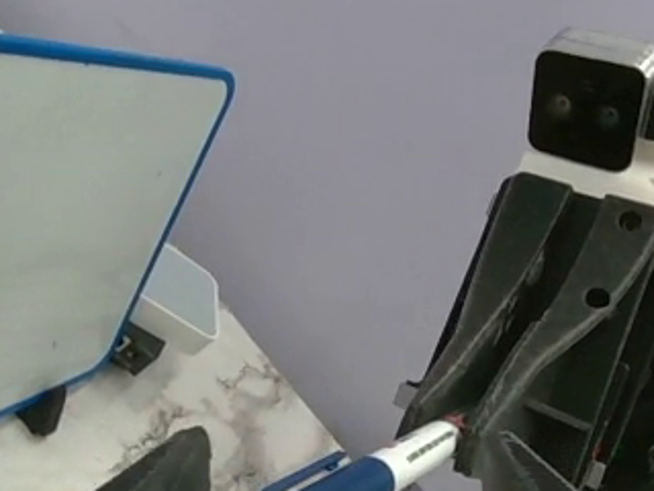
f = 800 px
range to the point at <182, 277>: 57.1 cm
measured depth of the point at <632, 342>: 27.5 cm
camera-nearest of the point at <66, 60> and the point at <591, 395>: The point at <591, 395>
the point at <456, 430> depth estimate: 19.8 cm
